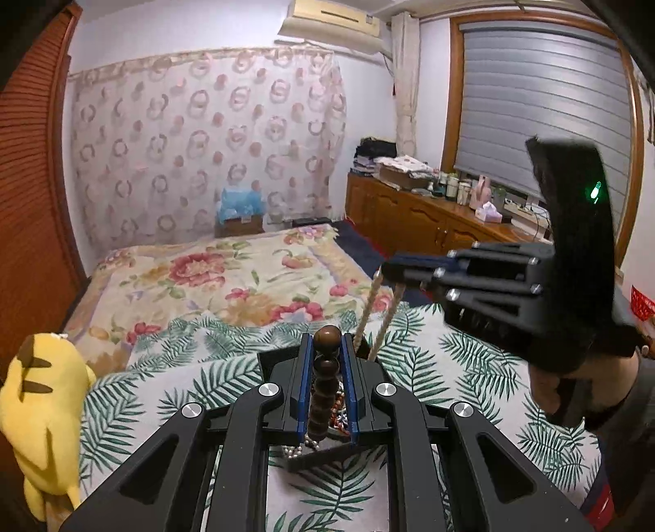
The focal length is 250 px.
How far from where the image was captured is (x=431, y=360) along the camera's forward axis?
337 mm

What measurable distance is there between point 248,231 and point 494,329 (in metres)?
1.83

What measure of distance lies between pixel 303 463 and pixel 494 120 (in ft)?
6.75

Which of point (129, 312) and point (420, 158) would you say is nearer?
point (129, 312)

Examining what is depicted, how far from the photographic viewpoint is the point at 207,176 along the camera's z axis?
167.2 centimetres

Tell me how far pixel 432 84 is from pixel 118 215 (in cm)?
275.2

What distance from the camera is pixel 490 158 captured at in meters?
1.37

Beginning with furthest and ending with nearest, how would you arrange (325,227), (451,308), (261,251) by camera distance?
(325,227), (261,251), (451,308)

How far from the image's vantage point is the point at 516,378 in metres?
0.30

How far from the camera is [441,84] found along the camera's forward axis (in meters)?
1.42

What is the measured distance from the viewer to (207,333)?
0.61m

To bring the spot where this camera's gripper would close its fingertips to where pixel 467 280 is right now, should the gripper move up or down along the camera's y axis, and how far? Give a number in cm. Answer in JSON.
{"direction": "up", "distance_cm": 3.3}

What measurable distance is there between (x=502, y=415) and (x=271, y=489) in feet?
1.00

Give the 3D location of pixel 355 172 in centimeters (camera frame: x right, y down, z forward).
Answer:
(26.0, -97.1, 214.3)

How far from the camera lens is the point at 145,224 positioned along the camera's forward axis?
1.58 m

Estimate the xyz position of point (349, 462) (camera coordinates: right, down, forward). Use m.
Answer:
(0.023, 0.191, 0.211)

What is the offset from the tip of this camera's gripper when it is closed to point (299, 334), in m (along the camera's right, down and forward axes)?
(-0.083, 0.130, 0.592)

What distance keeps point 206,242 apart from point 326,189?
4.066ft

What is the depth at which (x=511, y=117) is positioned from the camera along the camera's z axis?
1.10 meters

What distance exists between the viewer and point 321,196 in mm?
2131

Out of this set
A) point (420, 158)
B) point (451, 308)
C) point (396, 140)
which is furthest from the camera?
point (396, 140)

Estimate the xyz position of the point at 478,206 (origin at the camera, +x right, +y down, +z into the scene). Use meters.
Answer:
(0.960, -0.460, 1.349)

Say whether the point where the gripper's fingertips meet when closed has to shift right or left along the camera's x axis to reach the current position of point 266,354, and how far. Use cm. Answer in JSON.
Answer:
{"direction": "left", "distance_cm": 6.6}

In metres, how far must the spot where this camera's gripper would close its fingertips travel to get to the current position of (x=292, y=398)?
0.05

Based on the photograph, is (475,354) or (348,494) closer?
(348,494)

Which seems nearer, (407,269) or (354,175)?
(407,269)

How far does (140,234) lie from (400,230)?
2.02 m
